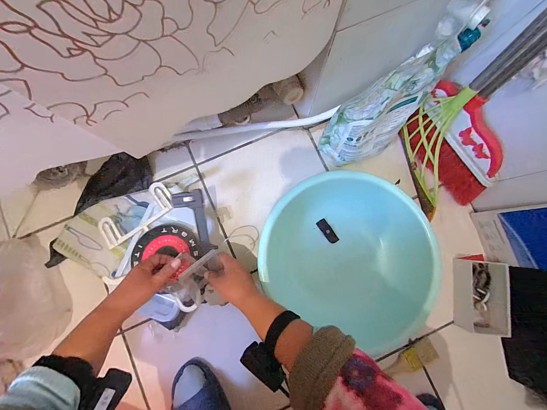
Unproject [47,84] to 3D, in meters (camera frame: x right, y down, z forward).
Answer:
(-0.152, -0.081, 0.156)

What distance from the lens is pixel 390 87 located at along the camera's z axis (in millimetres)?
367

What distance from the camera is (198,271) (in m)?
0.498

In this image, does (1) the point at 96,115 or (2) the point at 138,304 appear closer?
(1) the point at 96,115

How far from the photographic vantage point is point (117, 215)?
558mm

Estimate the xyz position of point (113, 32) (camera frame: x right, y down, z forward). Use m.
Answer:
(-0.102, -0.110, 0.148)

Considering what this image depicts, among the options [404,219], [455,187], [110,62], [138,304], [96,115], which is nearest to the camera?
[110,62]

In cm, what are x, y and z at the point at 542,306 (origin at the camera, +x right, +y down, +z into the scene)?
(58.8, 22.2, 51.0)

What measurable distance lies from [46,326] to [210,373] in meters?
0.379

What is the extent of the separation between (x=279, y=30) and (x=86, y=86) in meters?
0.170

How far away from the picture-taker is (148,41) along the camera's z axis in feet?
0.540

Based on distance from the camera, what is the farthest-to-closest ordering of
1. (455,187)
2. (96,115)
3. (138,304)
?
1. (455,187)
2. (138,304)
3. (96,115)

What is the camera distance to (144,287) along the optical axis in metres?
0.393

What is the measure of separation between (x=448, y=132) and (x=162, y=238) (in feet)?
2.255

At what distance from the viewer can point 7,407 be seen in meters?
0.238

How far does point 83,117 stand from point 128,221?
0.430m

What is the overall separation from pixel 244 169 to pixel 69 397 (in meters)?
0.485

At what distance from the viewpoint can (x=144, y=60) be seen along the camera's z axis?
0.575ft

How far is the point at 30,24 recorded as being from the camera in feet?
0.407

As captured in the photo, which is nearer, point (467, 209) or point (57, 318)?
point (57, 318)

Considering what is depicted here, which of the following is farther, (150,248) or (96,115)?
(150,248)

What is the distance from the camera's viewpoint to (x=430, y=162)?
542mm

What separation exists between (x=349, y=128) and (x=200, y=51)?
0.325 m
